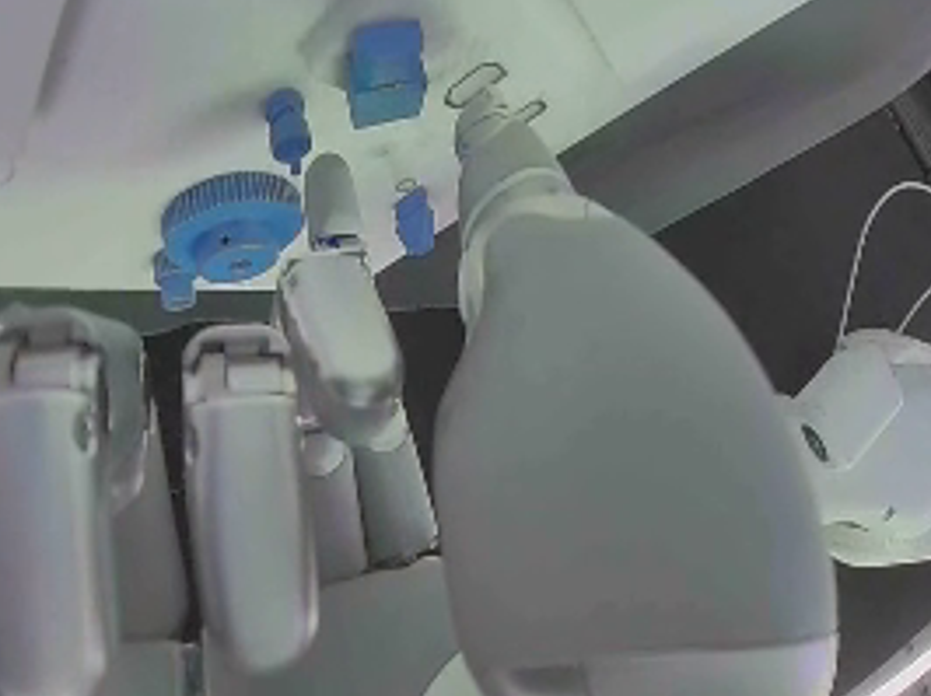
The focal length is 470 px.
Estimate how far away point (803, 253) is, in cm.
52.0
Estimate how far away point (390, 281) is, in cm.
36.8
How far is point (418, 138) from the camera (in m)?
0.192
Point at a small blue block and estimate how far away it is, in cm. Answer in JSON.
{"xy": [383, 61], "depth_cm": 12.1}
